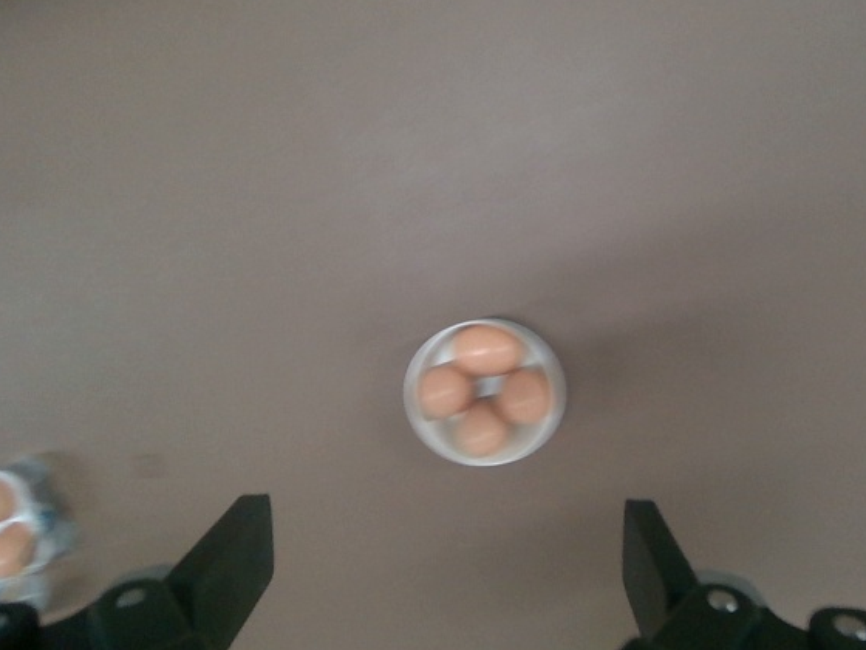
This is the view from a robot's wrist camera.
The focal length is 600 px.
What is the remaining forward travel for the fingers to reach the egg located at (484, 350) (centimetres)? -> 30.4 cm forward.
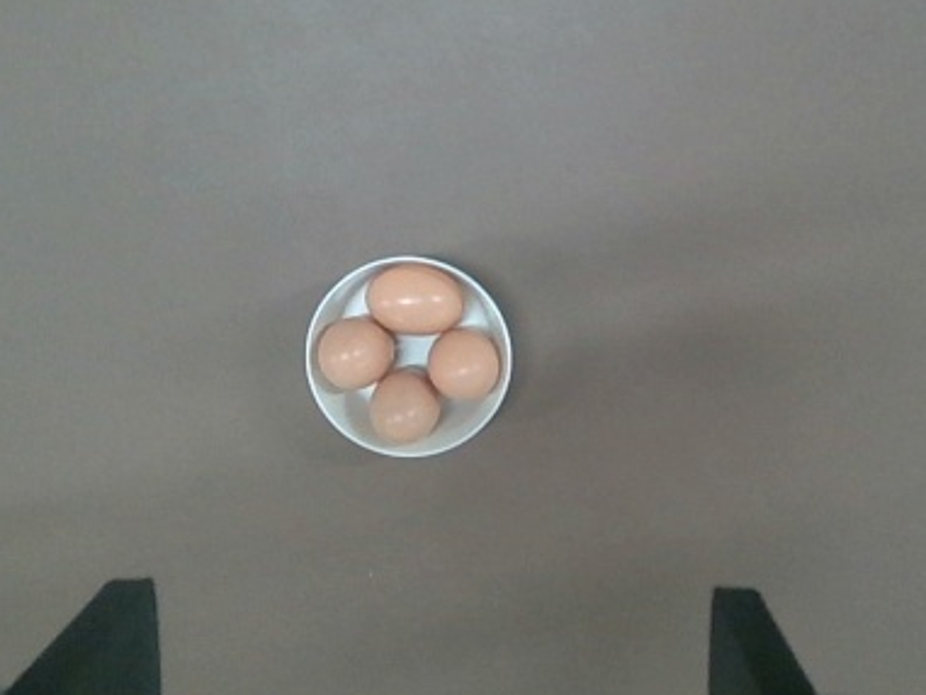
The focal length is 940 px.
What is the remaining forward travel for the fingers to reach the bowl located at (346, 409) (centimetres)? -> 39.4 cm forward.
